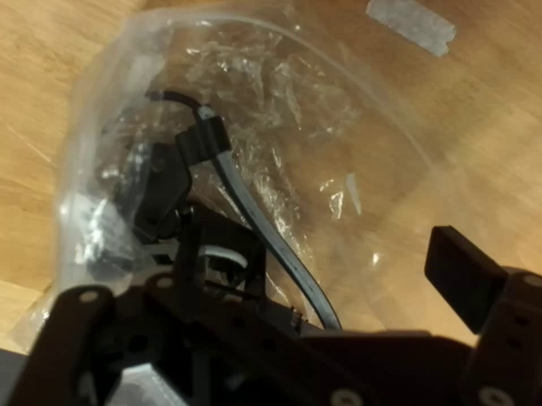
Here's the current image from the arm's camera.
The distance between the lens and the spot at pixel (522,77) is 20 cm.
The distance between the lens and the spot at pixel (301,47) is 18 cm.
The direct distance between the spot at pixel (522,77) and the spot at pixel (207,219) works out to 16 cm.
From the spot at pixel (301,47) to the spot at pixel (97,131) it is 10 cm.
